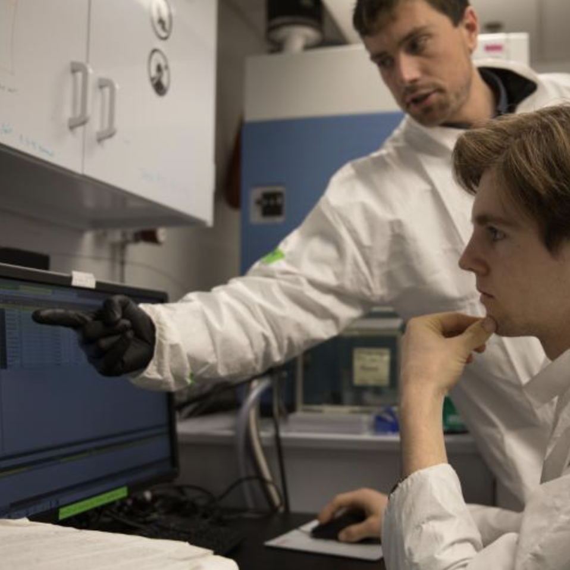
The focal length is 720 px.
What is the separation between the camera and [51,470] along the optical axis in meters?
1.05

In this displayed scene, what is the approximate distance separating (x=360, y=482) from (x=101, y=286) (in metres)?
0.84

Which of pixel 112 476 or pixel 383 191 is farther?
pixel 383 191

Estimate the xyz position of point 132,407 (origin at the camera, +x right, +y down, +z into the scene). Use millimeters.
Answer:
(-276, 223, 1307)

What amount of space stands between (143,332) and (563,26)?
270cm

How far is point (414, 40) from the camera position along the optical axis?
1.46 meters

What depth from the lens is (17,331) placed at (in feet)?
3.28

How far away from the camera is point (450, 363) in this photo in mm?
940

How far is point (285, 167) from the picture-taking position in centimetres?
234

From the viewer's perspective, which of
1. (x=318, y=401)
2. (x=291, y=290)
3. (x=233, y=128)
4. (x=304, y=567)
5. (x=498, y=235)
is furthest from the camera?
(x=233, y=128)

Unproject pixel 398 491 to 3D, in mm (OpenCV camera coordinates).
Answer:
(133, 243, 845)

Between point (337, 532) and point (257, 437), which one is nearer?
point (337, 532)

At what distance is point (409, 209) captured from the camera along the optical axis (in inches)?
58.1

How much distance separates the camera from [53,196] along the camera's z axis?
1494 millimetres

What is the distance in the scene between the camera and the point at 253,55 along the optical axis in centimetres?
335

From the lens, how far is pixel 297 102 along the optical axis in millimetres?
2385

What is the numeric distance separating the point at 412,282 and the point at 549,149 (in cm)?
63

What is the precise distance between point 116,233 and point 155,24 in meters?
0.65

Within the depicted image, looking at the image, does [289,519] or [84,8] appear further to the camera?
[289,519]

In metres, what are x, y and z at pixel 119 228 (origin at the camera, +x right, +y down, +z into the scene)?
(-0.41, -0.14, 1.78)

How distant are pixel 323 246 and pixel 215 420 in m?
0.75

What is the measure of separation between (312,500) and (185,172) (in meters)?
0.83

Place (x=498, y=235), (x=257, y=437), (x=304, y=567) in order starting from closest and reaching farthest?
(x=498, y=235) < (x=304, y=567) < (x=257, y=437)
